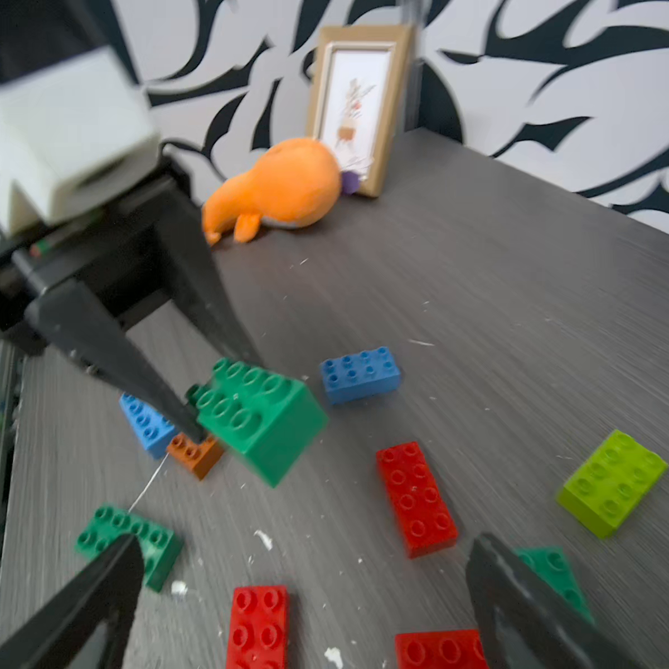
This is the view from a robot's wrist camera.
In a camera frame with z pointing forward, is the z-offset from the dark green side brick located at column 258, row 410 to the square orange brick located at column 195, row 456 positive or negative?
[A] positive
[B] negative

A

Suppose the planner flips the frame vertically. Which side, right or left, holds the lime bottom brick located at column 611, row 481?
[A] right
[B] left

A

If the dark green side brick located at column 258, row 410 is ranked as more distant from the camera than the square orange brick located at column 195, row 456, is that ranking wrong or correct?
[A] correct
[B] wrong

B

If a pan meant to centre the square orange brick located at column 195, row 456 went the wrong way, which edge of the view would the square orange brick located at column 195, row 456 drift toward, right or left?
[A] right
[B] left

B

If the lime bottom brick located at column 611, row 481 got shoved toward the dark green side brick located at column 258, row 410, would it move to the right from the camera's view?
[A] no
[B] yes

A

